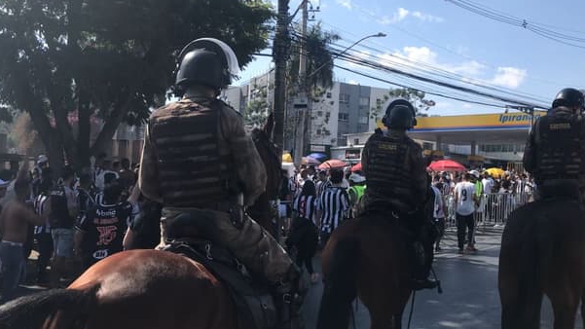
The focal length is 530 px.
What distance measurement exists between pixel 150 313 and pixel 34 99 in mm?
12860

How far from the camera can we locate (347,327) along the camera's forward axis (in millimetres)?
3913

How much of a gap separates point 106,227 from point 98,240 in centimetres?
20

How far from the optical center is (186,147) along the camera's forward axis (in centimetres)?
299

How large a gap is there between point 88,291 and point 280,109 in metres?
9.60

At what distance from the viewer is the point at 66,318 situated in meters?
2.31

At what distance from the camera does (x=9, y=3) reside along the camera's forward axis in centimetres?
1215

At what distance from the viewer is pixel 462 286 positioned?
29.1ft

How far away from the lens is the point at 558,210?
14.4ft

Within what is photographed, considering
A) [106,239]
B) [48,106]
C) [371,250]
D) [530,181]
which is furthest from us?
[530,181]

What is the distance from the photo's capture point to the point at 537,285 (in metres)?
4.22

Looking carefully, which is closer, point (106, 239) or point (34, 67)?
point (106, 239)

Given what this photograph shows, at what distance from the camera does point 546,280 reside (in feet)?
14.1

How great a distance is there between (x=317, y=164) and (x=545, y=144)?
16520 mm

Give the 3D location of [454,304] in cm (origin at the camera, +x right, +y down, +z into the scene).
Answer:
(236, 204, 770)

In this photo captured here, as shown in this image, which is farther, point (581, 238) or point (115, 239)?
point (115, 239)

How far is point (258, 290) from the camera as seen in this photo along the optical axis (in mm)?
3194

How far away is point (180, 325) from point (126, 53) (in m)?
12.6

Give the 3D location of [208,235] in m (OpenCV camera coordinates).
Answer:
(-0.48, 0.40, 3.04)

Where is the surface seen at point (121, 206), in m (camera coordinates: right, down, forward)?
(-2.20, 0.54, 6.84)

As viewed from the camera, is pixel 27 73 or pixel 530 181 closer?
pixel 27 73

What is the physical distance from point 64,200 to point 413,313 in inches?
220

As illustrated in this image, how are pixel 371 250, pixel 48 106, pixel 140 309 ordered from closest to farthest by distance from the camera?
pixel 140 309 < pixel 371 250 < pixel 48 106
